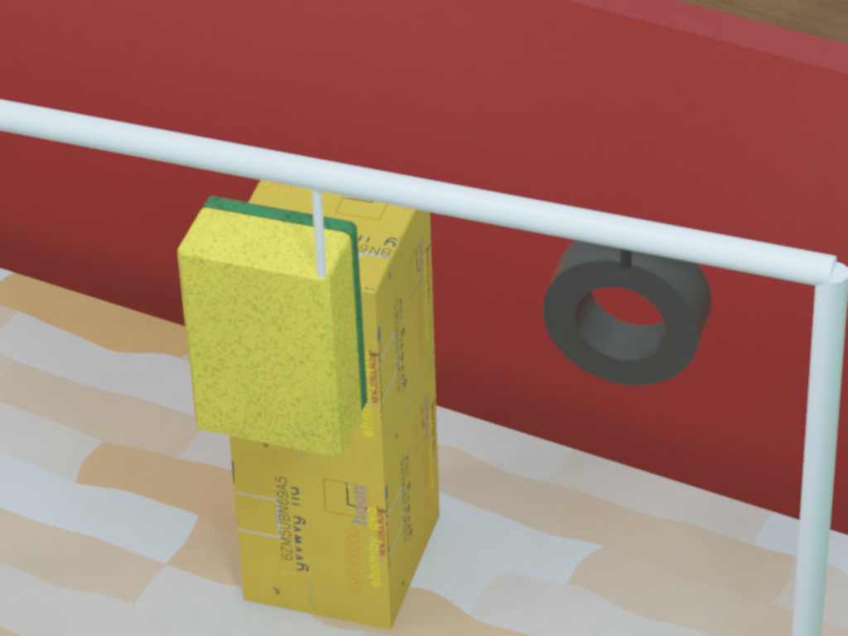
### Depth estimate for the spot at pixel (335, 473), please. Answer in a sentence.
I'd say 136 cm.

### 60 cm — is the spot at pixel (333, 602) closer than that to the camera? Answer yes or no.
No.

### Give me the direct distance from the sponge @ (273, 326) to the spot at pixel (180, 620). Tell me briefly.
Just about 28 cm.

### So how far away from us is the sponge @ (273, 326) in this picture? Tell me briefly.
Estimated at 117 cm.

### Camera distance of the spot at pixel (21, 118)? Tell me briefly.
Maybe 114 cm.

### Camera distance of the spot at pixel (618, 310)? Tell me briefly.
156 cm or so.

